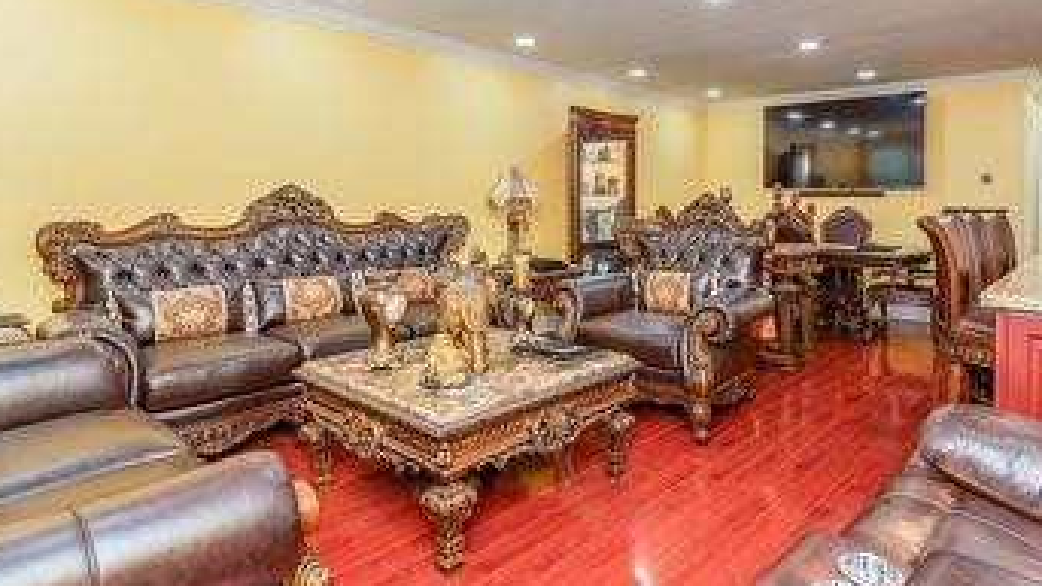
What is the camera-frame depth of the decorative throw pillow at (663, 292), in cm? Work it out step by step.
Opposite edges: (641, 292), (690, 292)
True size parallel to the image plane ≈ 31.1 cm
Size in the image = 690 − 641 = 49 px
Focal length ≈ 620 px
Depth = focal length × true size ÷ size in the image = 620 × 31.1 ÷ 49 = 393.5 cm
